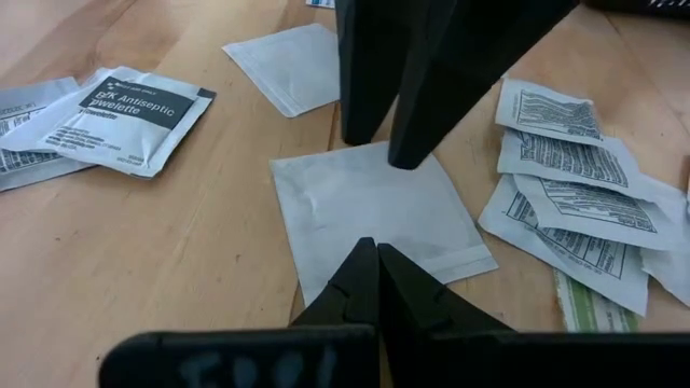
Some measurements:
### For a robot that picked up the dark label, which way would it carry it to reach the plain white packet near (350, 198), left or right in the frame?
right

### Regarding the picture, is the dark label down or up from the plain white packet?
up

